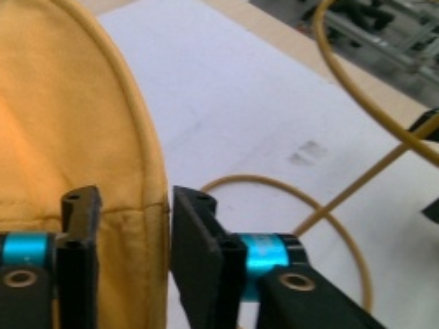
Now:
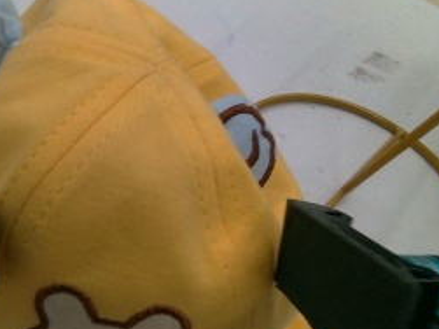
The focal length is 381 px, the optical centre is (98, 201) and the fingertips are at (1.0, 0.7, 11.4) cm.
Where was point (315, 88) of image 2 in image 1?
[260, 170]
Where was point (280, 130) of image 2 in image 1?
[229, 204]
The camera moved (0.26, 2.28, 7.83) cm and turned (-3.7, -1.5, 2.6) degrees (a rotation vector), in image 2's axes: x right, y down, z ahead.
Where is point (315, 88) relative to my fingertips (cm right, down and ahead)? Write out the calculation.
Same point in image 1: (260, 170)
Lens distortion: small
Without the rotation = (260, 170) rotated by (3.7, 1.5, -2.6) degrees = (271, 137)
Parallax in y = 137 − 88 = 49 px
Pixels from centre = 137 − 201 = -64 px
Depth = (focal length × move down − pixels from centre × move ahead) / parallax = (381 × 2.28 − (-64) × 7.83) / 49 = (868.68 − (-501.12)) / 49 = 1369.8 / 49 = 28.0 cm
Right of the camera ≈ 16.2 cm
Down from the camera ≈ -8.4 cm
From the fingertips = (right, down, depth) − fingertips = (16.2, -8.4, 28.0) − (1.0, 0.7, 11.4) = (15.2, -9.1, 16.6) cm
Would the fingertips close on that exact spot? no
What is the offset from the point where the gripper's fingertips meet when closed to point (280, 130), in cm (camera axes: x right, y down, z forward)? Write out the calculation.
Same point in image 1: (229, 204)
Lens distortion: small
Without the rotation = (229, 204) rotated by (3.7, 1.5, -2.6) degrees = (240, 173)
Parallax in y = 173 − 130 = 43 px
Pixels from centre = 173 − 201 = -28 px
Depth = (focal length × move down − pixels from centre × move ahead) / parallax = (381 × 2.28 − (-28) × 7.83) / 43 = (868.68 − (-219.24)) / 43 = 1087.92 / 43 = 25.3 cm
Right of the camera = (x − centre x) × depth / focal length = (280 − 98) × 25.3 / 381 = 12.1 cm
Down from the camera = (y − centre y) × depth / focal length = (130 − 201) × 25.3 / 381 = -4.7 cm
From the fingertips = (right, down, depth) − fingertips = (12.1, -4.7, 25.3) − (1.0, 0.7, 11.4) = (11.1, -5.4, 13.9) cm
Would the fingertips close on that exact spot? no
